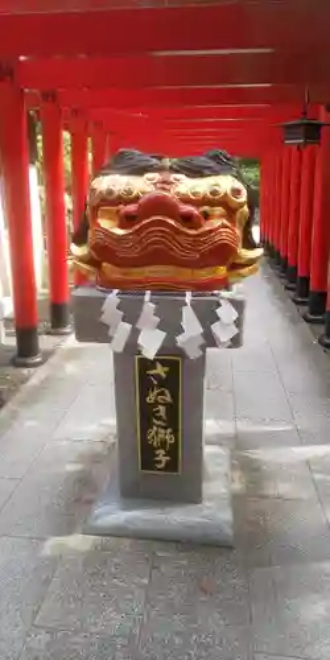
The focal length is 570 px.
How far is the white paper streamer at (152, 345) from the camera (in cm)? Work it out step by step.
Edges: (158, 328), (144, 357)
True size ≈ 18.7 cm
Size in the image = √((158 - 144)² + (357 - 328)²) = 32 px
Distance from the camera = focal length × true size / size in the image = 570 × 18.7 / 32 = 333.1 cm
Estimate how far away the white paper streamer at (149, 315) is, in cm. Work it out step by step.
Edges: (150, 301), (150, 329)
True size ≈ 16.1 cm
Size in the image = 329 - 301 = 28 px
Distance from the camera = focal length × true size / size in the image = 570 × 16.1 / 28 = 327.8 cm
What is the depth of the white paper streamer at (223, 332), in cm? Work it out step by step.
Edges: (211, 331), (238, 331)
True size ≈ 16.1 cm
Size in the image = 238 - 211 = 27 px
Distance from the camera = focal length × true size / size in the image = 570 × 16.1 / 27 = 339.9 cm
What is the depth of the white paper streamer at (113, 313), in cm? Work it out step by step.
Edges: (116, 290), (110, 337)
True size ≈ 28.7 cm
Size in the image = √((116 - 110)² + (337 - 290)²) = 47 px
Distance from the camera = focal length × true size / size in the image = 570 × 28.7 / 47 = 348.1 cm
